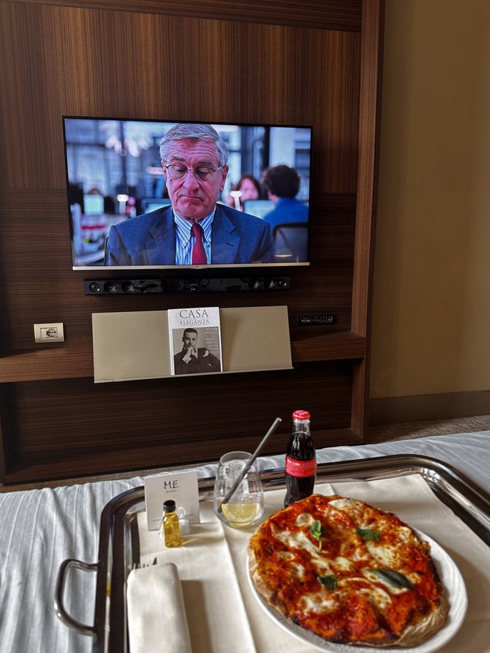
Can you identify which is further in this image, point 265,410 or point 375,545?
point 265,410

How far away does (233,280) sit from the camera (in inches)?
96.0

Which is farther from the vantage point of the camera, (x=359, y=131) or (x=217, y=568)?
(x=359, y=131)

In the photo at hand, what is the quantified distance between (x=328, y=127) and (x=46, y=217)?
1.45 meters

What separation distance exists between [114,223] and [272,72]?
41.8 inches

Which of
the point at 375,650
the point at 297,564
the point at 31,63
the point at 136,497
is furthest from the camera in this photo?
the point at 31,63

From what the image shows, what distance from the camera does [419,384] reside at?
3.06 meters

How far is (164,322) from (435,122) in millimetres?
1873

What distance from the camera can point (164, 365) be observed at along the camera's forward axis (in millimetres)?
2300

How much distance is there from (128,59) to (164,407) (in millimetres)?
1666

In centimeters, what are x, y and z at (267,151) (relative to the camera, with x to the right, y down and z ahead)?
(11, -84, 234)

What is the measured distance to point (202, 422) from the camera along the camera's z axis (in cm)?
262

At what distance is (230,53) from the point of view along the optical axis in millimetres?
2305

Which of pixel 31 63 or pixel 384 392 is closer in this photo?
pixel 31 63

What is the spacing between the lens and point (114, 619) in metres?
0.74

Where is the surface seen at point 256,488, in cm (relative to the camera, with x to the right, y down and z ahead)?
(2, 33, 100)

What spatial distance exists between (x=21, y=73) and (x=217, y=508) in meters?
2.06

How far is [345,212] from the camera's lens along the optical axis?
2581 millimetres

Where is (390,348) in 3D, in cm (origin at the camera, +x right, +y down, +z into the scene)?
(88, 13, 296)

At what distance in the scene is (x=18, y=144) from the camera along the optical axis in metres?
2.16

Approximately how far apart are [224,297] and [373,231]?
0.83 meters

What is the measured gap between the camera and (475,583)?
2.68ft

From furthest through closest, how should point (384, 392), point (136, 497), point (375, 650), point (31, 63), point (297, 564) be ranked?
point (384, 392) → point (31, 63) → point (136, 497) → point (297, 564) → point (375, 650)
